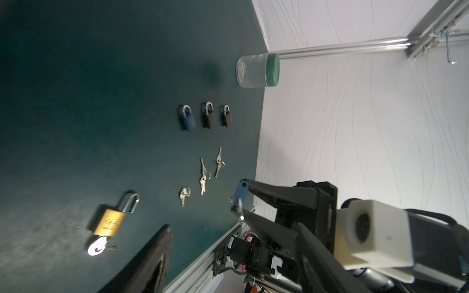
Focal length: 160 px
Which side of the brass padlock at pixel (x=108, y=226) would I tap, right or left as seen in the image, to move it farther from the green lid?

Right.

If the image were rotated 180 degrees, which side of the green lid would the brass padlock at pixel (x=108, y=226) be on, right or left?

Right.

Which of the green lid or the brass padlock at pixel (x=108, y=226) could a straight wire from the camera reach using the shorter length?

The brass padlock.

Suppose someone stood far beyond both objects, looking straight back toward the camera. Which would be farther from them, the brass padlock at pixel (x=108, y=226) or the black padlock at pixel (x=210, y=120)?

The brass padlock.

To bring the camera into contact with one of the green lid or the blue padlock at pixel (x=188, y=117), which needs less travel?

The blue padlock.

